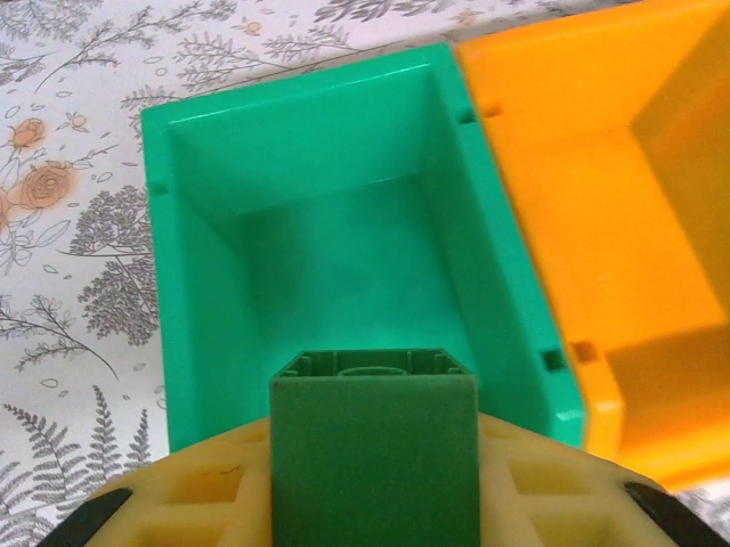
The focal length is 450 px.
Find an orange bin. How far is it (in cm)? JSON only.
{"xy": [605, 105], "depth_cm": 21.6}
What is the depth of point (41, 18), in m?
0.285
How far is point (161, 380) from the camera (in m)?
0.213
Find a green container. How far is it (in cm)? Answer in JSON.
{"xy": [331, 207], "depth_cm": 23.2}
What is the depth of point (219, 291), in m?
0.175
